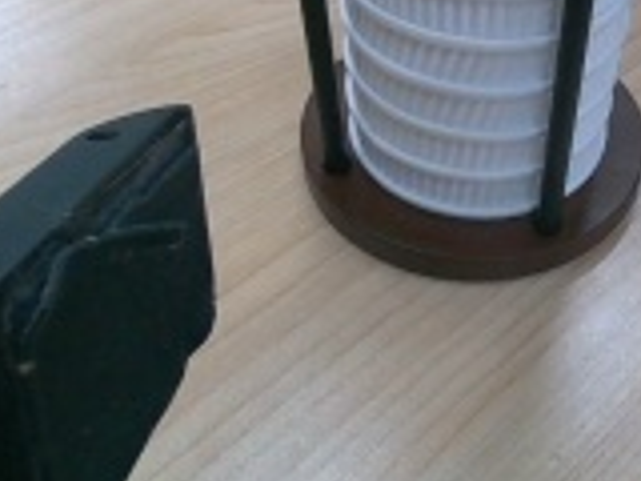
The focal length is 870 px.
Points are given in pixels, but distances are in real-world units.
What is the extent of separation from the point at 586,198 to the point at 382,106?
6.7cm

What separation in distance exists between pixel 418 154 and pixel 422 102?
18mm

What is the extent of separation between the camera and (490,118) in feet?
0.70

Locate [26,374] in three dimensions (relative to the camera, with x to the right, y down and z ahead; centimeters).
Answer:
(-2.2, 1.0, 7.5)

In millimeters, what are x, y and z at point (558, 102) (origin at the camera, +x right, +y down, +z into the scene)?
(57, -33, 201)

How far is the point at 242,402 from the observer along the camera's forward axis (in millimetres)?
226

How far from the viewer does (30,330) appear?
0.07 meters

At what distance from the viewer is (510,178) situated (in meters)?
0.23

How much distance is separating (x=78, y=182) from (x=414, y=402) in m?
0.15

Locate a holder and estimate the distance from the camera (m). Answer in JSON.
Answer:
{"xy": [474, 218], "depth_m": 0.240}

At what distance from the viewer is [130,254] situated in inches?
3.50

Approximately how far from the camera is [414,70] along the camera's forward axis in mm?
210

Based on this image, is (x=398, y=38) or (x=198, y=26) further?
(x=198, y=26)

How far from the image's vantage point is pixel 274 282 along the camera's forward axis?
0.815 feet

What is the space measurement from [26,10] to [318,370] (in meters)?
0.19

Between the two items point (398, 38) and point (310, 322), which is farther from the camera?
point (310, 322)

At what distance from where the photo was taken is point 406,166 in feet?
0.77

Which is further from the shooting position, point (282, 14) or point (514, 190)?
point (282, 14)
